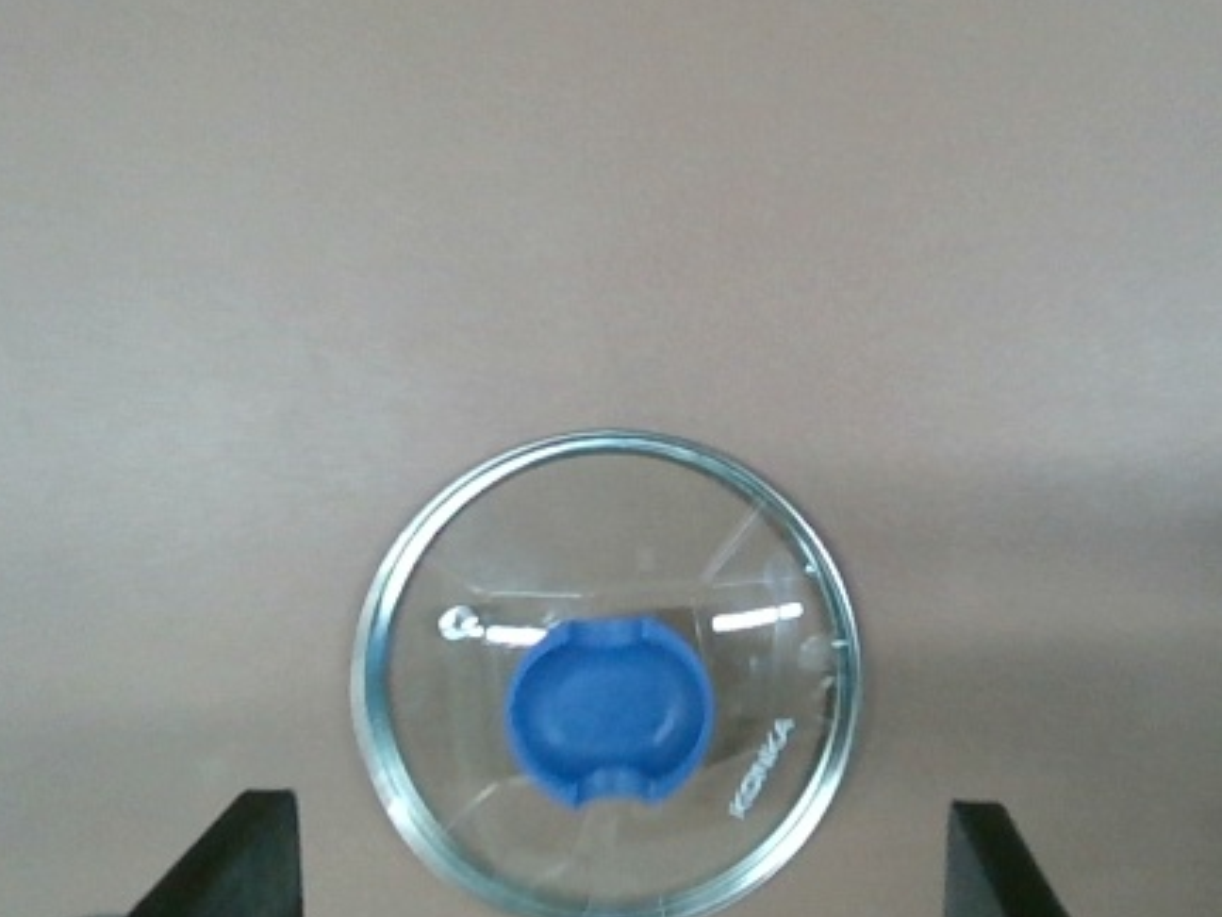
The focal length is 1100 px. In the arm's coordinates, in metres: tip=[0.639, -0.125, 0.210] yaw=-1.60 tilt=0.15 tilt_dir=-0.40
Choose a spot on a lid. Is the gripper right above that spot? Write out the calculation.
Lid: at (606, 663)
Going straight down, the gripper lands at: (632, 684)
Offset right in the image ≈ -0.007 m
Offset up in the image ≈ 0.007 m
Image right, in the arm's axes = (cos(yaw), sin(yaw)) = (cos(-1.60), sin(-1.60)) = (-0.029, -1.000)
Image up, in the arm's axes = (-sin(yaw), cos(yaw)) = (1.000, -0.029)
Move = offset right × image right + offset up × image up = -0.007 × (-0.029, -1.000) + 0.007 × (1.000, -0.029) = (0.007, 0.007) m
New position = tip + move = (0.639, -0.125) + (0.007, 0.007) = (0.646, -0.118) m
Length of the move = √(0.007² + 0.007²) = 0.010 m
Lined up (within 0.02 m)? 0.010 < 0.02, so yes
